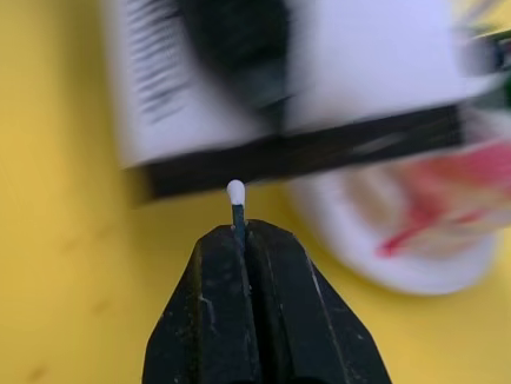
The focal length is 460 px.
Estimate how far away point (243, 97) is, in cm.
10.8
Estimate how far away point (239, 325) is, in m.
0.064
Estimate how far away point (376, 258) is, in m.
0.193
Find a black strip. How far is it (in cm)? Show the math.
Pixel: (298, 157)
Opposite edges: (139, 183), (471, 121)
Apparent size = sqrt((471 - 139)**2 + (183 - 121)**2) = 338 px
Real size ~ 8.2 cm
Depth = focal length * real size / apparent size = 460 * 8.2 / 338 = 11.2 cm
